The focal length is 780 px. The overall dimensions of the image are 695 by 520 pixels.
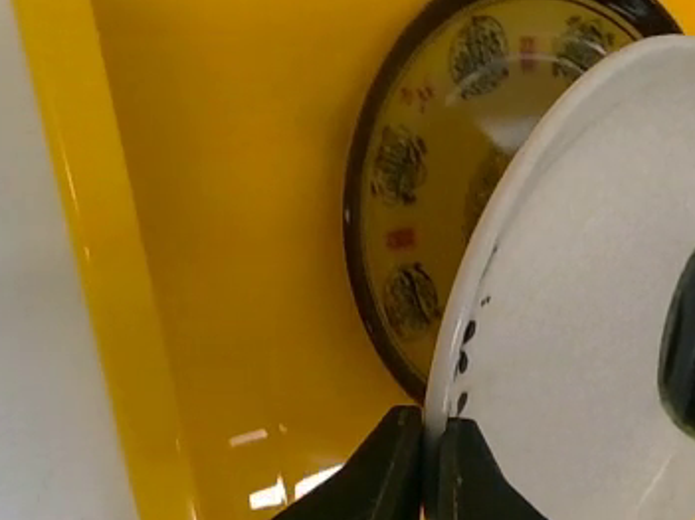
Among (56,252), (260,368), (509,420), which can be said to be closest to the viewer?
(509,420)

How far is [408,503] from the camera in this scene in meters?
0.106

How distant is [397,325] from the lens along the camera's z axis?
9.00 inches

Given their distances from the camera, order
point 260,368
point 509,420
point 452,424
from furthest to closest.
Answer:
1. point 260,368
2. point 509,420
3. point 452,424

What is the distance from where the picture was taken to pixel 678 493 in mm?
219

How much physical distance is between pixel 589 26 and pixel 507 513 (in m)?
0.194

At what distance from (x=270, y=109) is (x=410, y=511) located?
0.451ft

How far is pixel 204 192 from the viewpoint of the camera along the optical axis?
0.212 metres

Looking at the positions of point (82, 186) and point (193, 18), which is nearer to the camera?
point (82, 186)

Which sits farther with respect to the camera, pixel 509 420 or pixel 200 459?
pixel 200 459

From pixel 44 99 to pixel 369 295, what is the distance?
106mm

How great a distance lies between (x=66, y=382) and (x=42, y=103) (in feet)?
0.285

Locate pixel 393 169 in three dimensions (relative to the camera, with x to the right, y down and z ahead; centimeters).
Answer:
(1.4, -2.6, 22.6)

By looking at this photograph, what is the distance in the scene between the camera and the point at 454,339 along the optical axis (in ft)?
0.444

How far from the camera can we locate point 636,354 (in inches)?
8.12

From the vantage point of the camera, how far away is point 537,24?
0.237m

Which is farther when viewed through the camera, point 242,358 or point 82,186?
point 242,358

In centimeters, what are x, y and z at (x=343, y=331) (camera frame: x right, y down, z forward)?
(-0.1, 2.1, 23.3)

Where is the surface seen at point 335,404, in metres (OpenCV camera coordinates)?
(-0.003, 0.044, 0.234)

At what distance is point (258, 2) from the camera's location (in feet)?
0.701

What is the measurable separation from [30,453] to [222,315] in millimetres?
58

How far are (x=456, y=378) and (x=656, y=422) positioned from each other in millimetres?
109

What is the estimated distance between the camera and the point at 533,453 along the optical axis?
185mm
